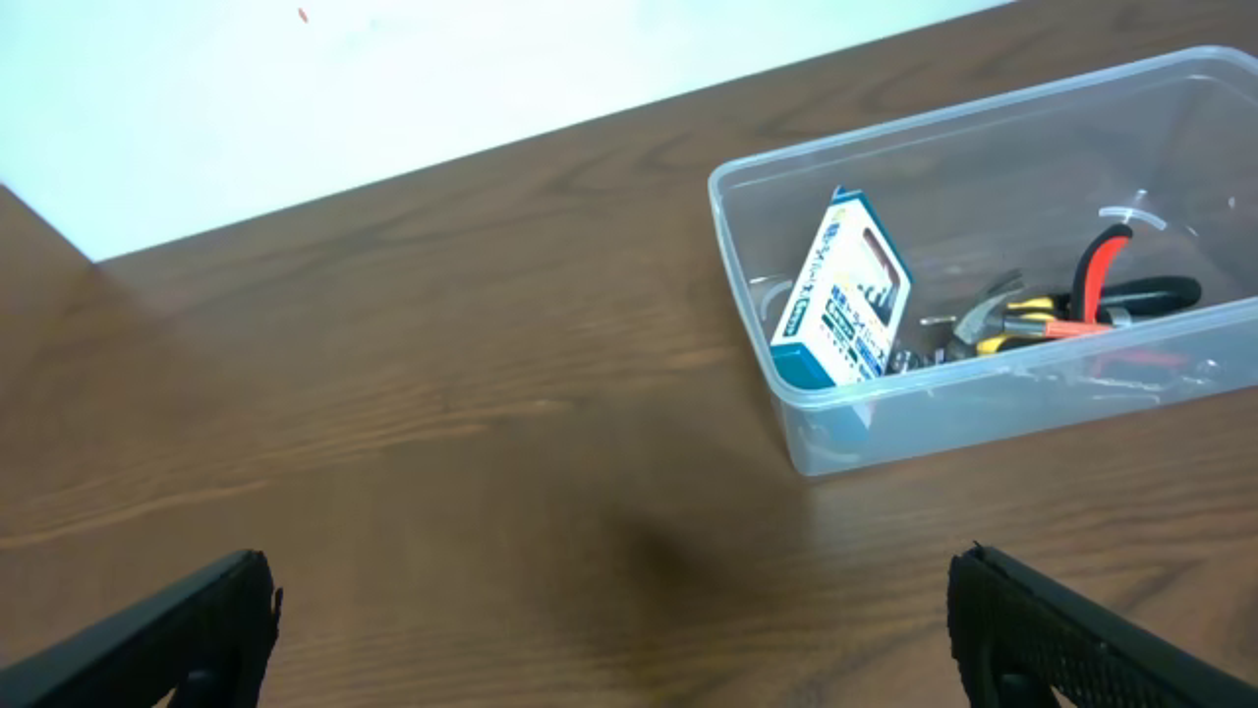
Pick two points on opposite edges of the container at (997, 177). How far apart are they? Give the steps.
Actual size ≈ 19.7 cm
Opposite edges: (976, 102), (1051, 428)
Size in pixels = √((1051 − 976)² + (428 − 102)²) = 335 px
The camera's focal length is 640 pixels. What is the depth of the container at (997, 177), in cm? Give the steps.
Distance = focal length × actual size / size in pixels = 640 × 19.7 / 335 = 37.6 cm
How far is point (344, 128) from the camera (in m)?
0.622
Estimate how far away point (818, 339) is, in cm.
33.4
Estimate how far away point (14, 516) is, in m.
0.477
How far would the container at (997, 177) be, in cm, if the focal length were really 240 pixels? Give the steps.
Distance = focal length × actual size / size in pixels = 240 × 19.7 / 335 = 14.1 cm
